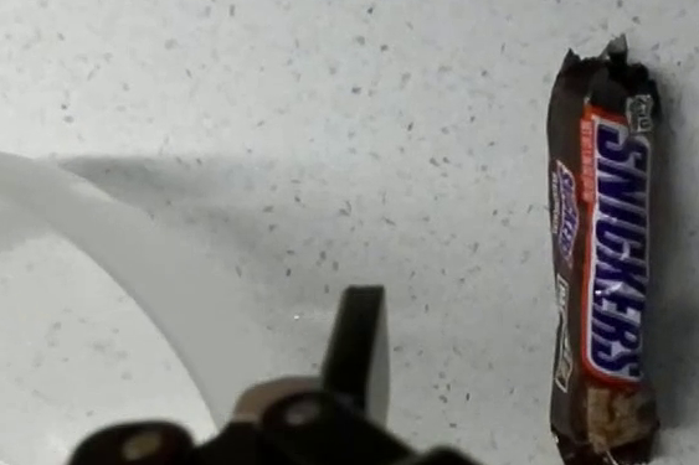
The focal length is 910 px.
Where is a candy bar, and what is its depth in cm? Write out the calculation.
Position in the image: (605, 261)
Endpoints: (551, 256), (651, 256)
Span in pixels = 651 − 551 = 100 px
True span ≈ 3.1 cm
Distance from the camera = focal length × true span / span in pixels = 910 × 3.1 / 100 = 28.2 cm
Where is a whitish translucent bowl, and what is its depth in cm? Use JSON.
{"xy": [122, 211], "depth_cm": 25.0}
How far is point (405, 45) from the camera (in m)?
0.28
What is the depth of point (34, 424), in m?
0.34
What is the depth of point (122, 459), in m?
0.10
